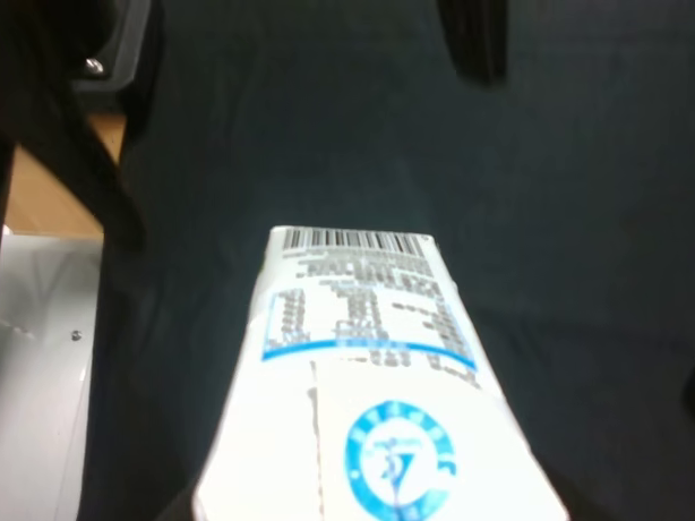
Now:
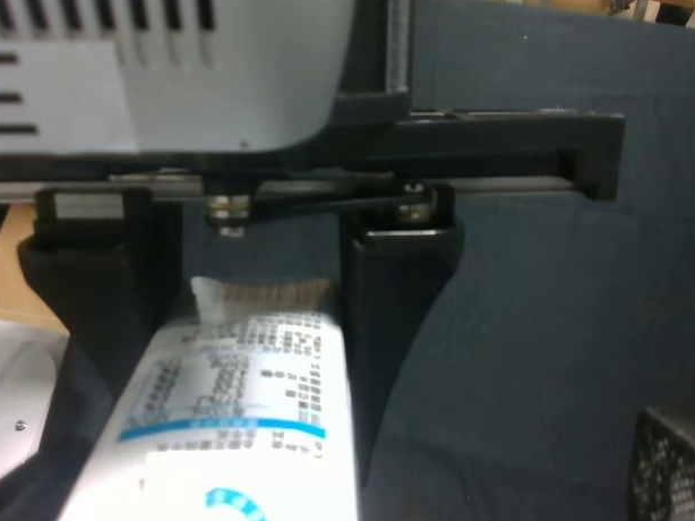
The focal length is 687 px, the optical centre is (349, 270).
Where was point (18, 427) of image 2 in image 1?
[75, 337]
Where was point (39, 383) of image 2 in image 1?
[86, 292]
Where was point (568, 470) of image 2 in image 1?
[624, 320]
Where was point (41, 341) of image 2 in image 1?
[84, 252]
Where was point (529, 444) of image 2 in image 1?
[580, 298]
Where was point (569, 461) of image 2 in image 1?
[624, 311]
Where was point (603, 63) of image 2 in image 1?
out of view
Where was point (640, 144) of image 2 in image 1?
out of view
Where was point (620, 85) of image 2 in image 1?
out of view
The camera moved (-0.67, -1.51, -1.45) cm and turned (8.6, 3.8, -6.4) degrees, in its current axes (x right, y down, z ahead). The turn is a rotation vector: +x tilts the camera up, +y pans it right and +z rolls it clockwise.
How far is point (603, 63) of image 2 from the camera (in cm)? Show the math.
Same point in image 1: out of view, so can't triangulate
Depth by eye ~ 46.9 cm
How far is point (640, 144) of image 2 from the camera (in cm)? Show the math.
Same point in image 1: out of view, so can't triangulate
Depth by eye ~ 46.4 cm
